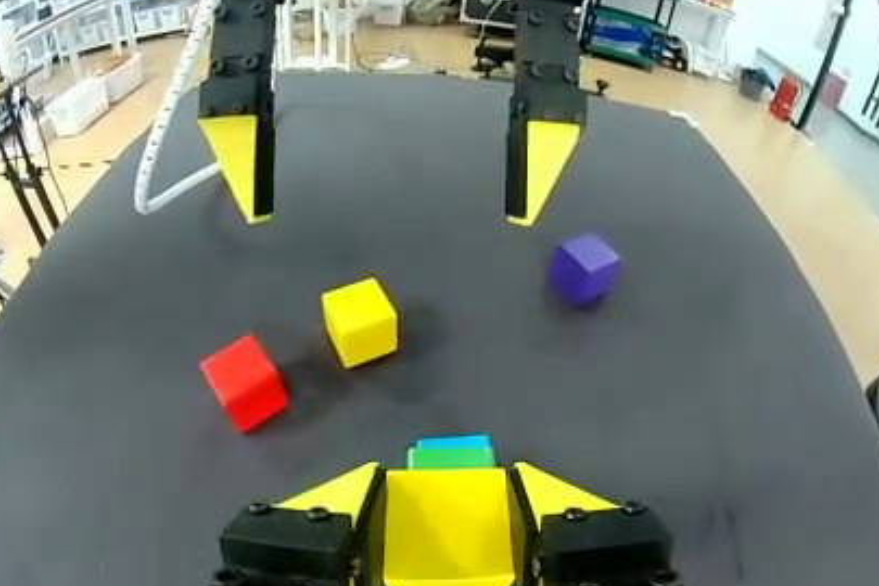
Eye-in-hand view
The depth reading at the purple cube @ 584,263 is 27.0 cm.
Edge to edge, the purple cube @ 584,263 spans 4.5 cm.
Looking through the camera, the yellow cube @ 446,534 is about 9.8 cm away.
